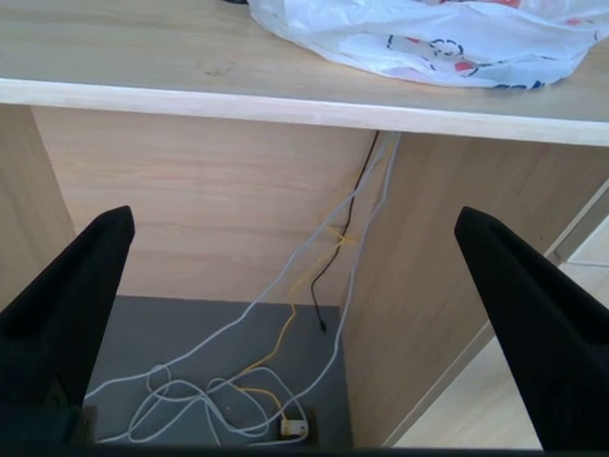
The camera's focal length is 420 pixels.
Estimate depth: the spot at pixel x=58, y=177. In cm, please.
88.3 cm.
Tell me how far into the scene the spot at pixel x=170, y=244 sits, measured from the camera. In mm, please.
1051 mm.
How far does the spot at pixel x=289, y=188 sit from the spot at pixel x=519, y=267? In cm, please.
84.5 cm.
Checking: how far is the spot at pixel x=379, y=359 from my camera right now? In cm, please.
87.9 cm.
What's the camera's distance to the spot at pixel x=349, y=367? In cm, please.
109.9 cm.
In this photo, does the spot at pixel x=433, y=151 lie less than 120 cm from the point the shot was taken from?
Yes.
